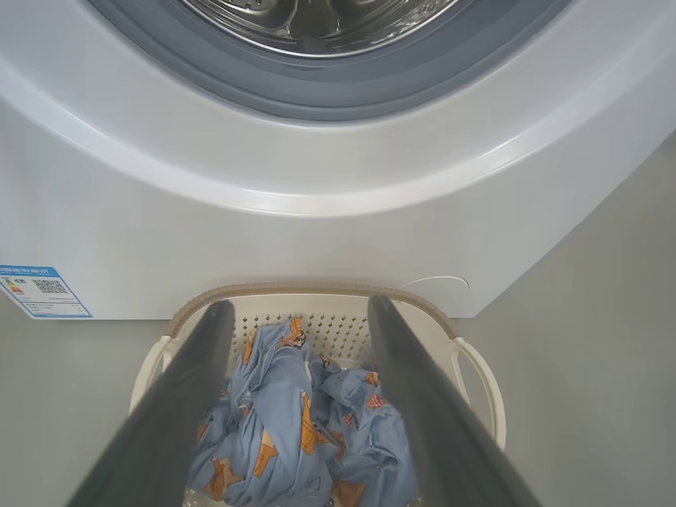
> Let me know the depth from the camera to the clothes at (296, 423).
It's roughly 29.9cm from the lens.
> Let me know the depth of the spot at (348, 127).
It's roughly 24.8cm from the lens.
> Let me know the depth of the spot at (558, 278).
It's roughly 61.2cm from the lens.
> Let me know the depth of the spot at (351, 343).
It's roughly 41.9cm from the lens.
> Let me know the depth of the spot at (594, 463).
It's roughly 43.8cm from the lens.
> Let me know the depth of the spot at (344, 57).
It's roughly 22.7cm from the lens.
